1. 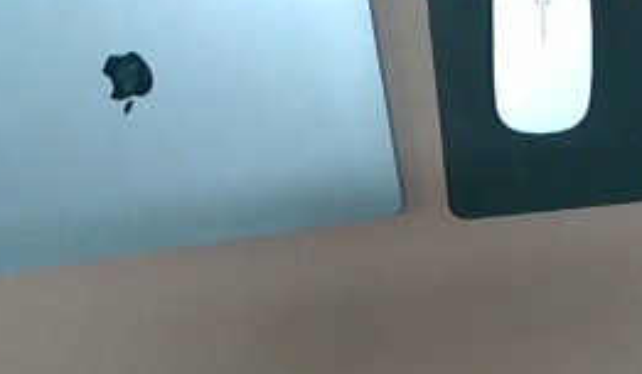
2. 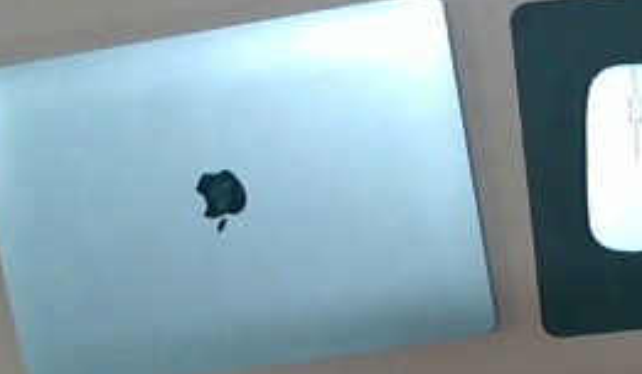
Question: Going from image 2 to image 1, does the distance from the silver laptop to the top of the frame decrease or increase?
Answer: decrease

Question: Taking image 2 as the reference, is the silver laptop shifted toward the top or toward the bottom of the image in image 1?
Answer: toward the top

